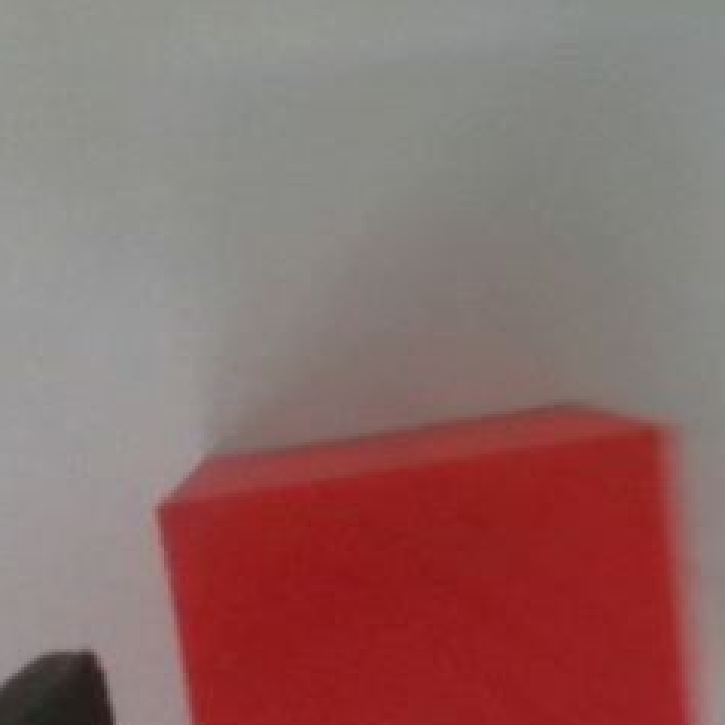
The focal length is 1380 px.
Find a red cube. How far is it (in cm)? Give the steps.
Position in the image: (434, 668)
Opposite edges: (191, 721), (682, 645)
Apparent size = √((682 - 191)² + (721 - 645)²) = 497 px
Physical size ≈ 5.3 cm
Distance from the camera = focal length × physical size / apparent size = 1380 × 5.3 / 497 = 14.7 cm
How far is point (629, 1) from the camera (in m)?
0.18
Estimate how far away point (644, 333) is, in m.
0.18
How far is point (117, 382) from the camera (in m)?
0.17
